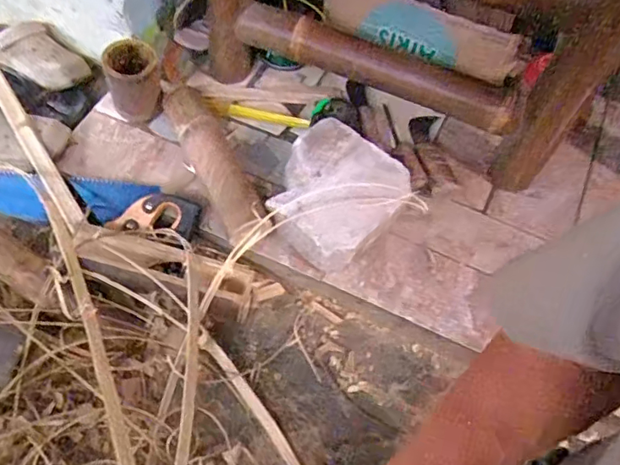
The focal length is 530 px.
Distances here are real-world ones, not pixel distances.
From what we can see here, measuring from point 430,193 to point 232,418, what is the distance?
456 millimetres

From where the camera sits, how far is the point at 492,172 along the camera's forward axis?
0.918 meters

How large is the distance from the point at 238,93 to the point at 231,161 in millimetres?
172

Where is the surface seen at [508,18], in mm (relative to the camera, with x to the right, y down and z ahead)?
(302, -327, 828)

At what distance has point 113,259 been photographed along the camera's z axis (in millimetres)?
714

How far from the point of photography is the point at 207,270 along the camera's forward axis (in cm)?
77.6

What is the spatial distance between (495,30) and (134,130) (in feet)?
2.008

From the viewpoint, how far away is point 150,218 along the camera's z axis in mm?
793

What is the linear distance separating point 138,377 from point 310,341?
24.3 cm

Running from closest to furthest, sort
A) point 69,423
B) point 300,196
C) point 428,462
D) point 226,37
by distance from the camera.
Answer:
1. point 428,462
2. point 69,423
3. point 300,196
4. point 226,37

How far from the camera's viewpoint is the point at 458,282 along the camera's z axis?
2.686 feet

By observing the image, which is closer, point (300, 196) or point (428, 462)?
point (428, 462)

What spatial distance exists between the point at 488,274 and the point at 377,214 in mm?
208

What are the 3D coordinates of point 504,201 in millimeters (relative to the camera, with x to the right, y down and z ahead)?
(323, -51, 905)

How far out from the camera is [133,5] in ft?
2.830

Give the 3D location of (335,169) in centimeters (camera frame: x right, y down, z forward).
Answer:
(3.8, -9.6, 81.5)

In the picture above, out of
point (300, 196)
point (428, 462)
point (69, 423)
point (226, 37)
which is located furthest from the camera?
point (226, 37)

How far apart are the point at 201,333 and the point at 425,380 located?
32.5cm

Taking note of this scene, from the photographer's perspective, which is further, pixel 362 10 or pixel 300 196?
pixel 362 10

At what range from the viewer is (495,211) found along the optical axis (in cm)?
89.1

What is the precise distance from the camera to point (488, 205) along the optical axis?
2.918ft

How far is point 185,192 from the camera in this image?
839mm

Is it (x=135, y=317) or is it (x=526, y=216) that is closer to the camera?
(x=135, y=317)
